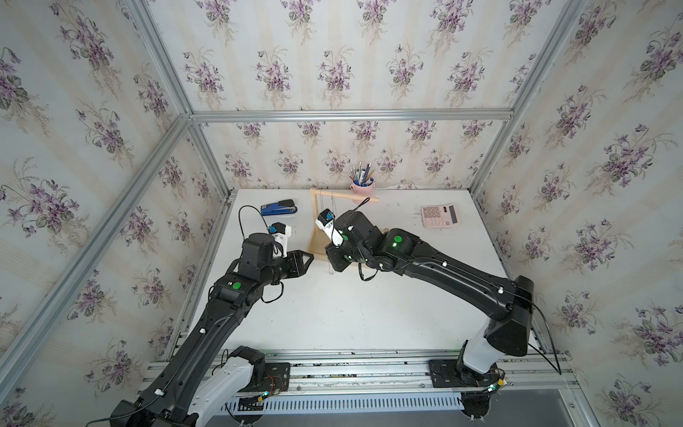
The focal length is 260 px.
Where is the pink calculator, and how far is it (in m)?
(433, 216), 1.116 m
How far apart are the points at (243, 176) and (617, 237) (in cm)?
129.0
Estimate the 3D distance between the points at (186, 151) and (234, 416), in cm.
87.6
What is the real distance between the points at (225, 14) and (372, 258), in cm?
81.1
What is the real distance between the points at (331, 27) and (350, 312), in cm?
89.9
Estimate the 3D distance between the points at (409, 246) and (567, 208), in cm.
62.2
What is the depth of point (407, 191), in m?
1.261
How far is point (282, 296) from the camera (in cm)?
65.8
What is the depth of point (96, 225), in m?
0.607
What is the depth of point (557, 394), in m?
0.733
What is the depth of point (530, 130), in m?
0.925
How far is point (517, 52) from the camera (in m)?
0.837
